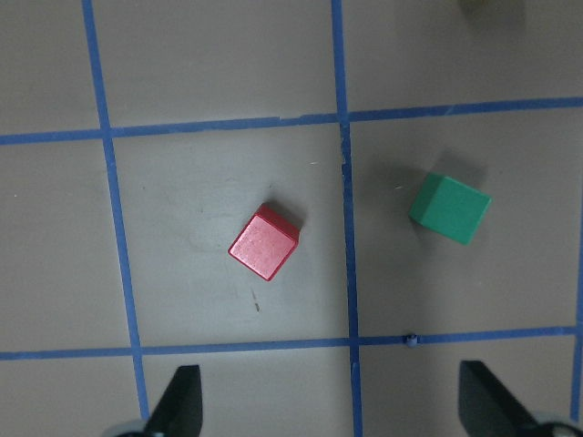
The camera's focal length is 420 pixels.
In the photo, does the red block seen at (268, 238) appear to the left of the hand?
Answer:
yep
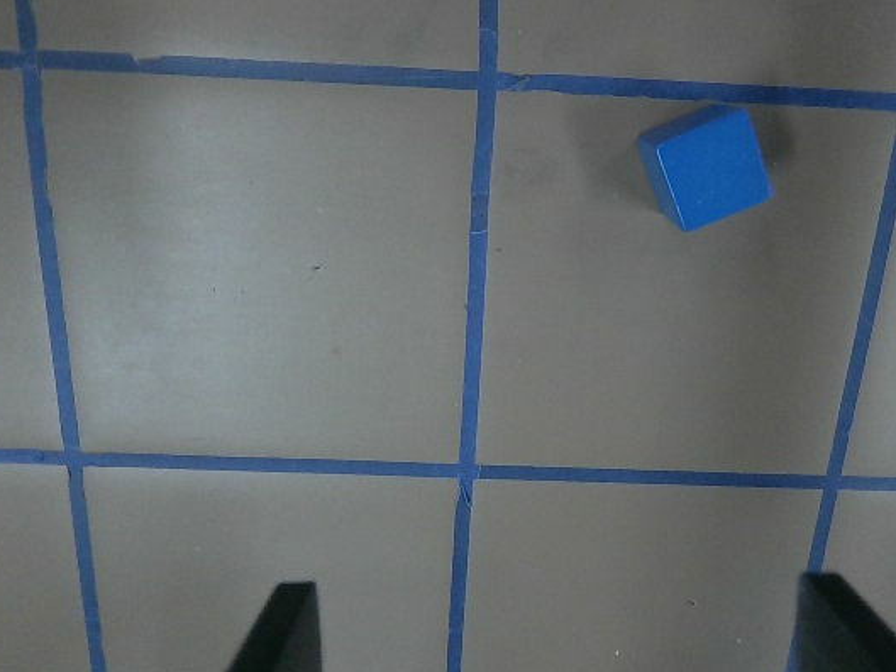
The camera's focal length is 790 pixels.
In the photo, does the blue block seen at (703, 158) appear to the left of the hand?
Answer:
nope
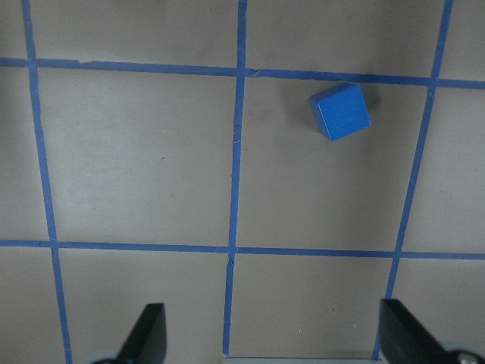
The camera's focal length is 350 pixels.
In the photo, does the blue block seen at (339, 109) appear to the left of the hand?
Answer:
nope
